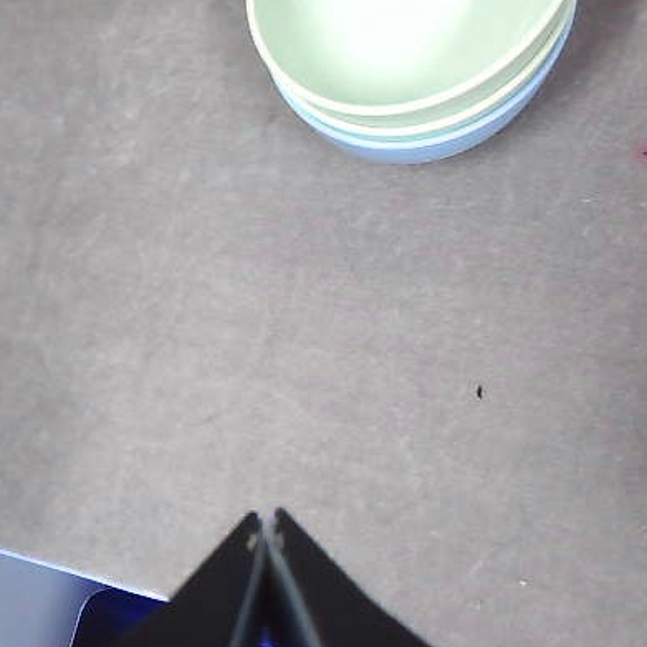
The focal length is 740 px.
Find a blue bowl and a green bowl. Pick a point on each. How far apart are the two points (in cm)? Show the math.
Blue bowl: at (450, 141), depth ≈ 32.3 cm
Green bowl: at (359, 53), depth ≈ 39.1 cm
Difference in the image plane ≈ 7.5 cm
Depth difference = 39.1 - 32.3 = 6.8 cm
Distance = sqrt(difference in the image plane^2 + depth difference^2) = sqrt(7.5^2 + 6.8^2) = 10.1 cm
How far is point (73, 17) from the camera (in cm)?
45.0
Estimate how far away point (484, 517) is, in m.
0.337
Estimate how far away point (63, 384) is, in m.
0.407
